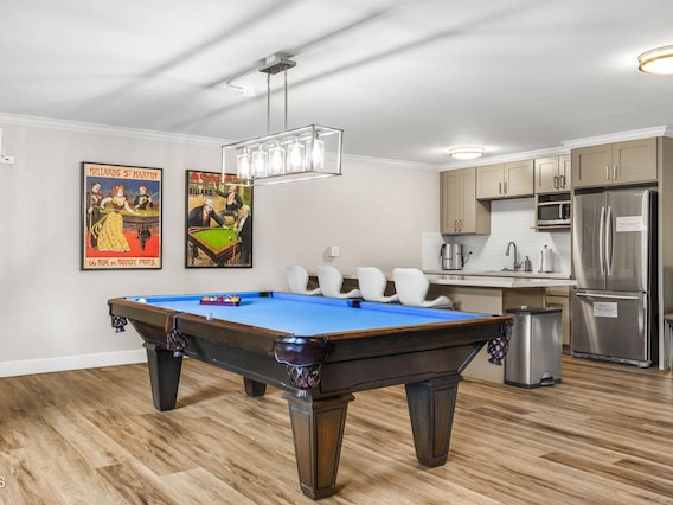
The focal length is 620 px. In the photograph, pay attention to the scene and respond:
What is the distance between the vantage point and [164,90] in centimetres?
475

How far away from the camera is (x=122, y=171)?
6.19 m

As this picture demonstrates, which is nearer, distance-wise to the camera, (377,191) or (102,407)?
(102,407)

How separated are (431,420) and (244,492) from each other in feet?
3.35

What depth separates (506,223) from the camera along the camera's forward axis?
8.28 meters

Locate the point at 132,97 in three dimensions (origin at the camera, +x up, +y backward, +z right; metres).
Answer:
(1.24, -4.97, -1.63)

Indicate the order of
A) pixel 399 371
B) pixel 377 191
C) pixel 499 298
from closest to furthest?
pixel 399 371, pixel 499 298, pixel 377 191

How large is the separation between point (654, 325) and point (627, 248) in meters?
0.81

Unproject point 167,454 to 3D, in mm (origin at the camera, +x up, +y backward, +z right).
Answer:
(-1120, -3452, -936)

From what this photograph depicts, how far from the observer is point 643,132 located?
6.22m

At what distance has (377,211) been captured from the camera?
8.20m

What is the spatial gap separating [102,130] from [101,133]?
29 mm

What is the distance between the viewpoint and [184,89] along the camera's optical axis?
4.73 meters

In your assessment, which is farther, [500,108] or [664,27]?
[500,108]

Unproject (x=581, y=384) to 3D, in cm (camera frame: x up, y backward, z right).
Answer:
(-113, -534, 209)

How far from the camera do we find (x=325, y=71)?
167 inches

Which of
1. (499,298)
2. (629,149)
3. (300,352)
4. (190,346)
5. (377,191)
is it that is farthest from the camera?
(377,191)

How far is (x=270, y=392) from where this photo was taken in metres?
4.97

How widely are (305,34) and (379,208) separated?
4765mm

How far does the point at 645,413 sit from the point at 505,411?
3.24 ft

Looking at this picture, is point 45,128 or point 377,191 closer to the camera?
point 45,128

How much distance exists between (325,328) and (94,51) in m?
2.30

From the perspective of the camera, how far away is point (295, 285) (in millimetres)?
6646
